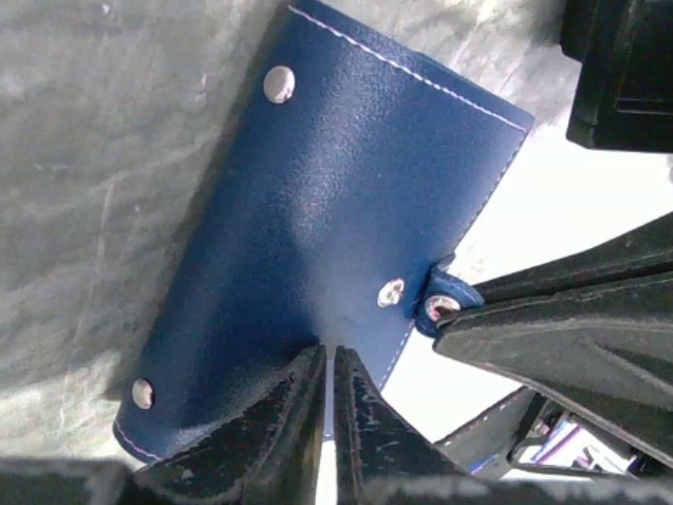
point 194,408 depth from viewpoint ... 5 in
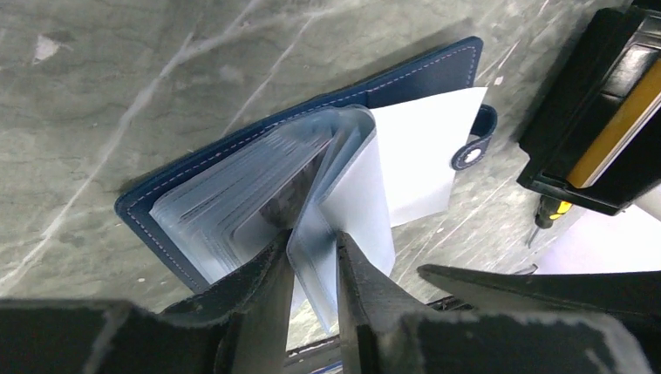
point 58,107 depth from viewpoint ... 4 in
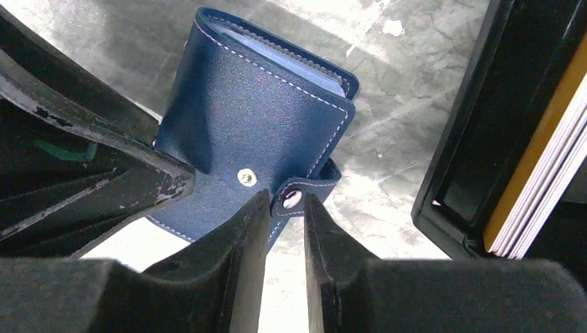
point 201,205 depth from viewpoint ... 7 in
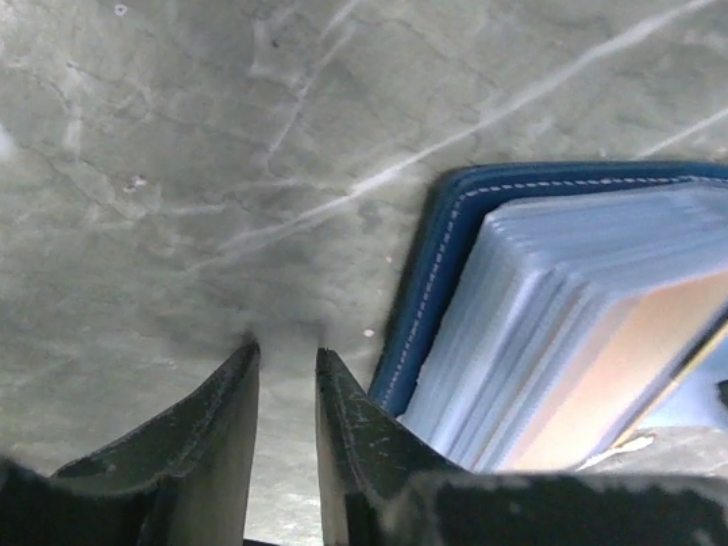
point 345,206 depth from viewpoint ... 5 in
